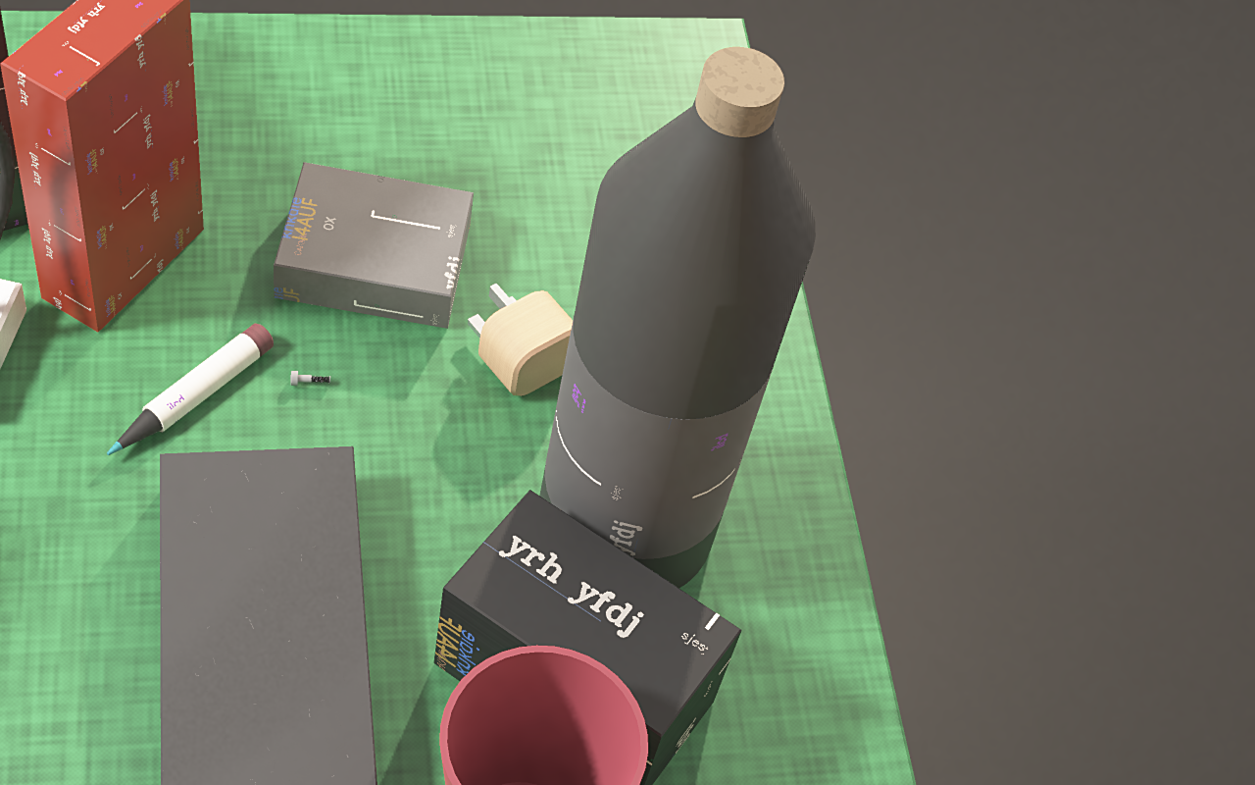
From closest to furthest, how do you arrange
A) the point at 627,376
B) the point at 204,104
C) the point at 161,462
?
the point at 627,376
the point at 161,462
the point at 204,104

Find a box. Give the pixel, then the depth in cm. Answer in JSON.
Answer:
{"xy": [589, 615], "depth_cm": 83.5}

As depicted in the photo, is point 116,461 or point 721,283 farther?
point 116,461

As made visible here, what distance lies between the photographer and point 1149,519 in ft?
6.978

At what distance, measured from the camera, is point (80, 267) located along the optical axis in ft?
3.060

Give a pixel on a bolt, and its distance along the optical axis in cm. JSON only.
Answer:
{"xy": [307, 379], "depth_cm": 96.7}

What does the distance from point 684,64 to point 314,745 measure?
493 mm

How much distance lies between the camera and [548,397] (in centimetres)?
98.7

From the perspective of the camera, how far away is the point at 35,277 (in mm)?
986

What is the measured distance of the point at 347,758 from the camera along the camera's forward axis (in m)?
0.827

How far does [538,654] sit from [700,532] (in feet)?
0.439

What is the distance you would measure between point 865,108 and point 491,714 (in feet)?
5.685

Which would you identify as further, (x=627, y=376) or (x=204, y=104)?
(x=204, y=104)

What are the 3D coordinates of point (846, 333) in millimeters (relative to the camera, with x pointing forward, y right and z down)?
(2219, 252, -68)

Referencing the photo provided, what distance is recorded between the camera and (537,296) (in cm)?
97.5

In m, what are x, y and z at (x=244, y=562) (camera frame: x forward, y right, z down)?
(0.874, -0.173, 0.077)

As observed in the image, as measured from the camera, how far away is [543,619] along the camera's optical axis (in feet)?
2.725

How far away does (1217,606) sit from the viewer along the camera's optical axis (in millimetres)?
2073

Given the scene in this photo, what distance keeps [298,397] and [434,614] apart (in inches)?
5.47
